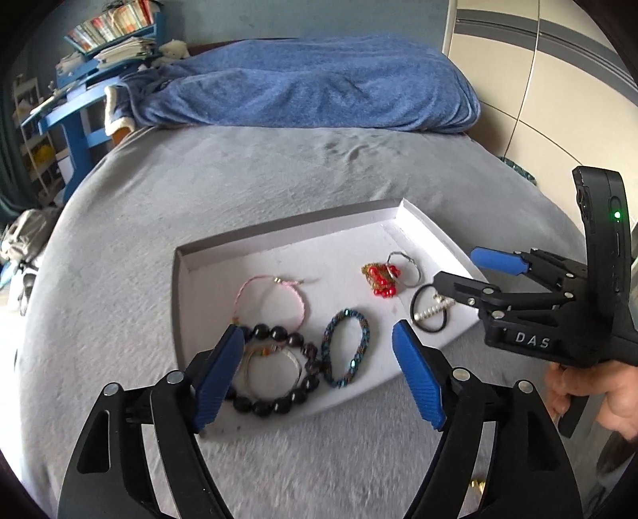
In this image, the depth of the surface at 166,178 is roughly 15 in.
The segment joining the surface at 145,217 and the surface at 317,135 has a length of 19 in.
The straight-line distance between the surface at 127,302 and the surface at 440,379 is 11 in.
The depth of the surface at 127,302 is 8 in.
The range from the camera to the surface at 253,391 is 7 in.
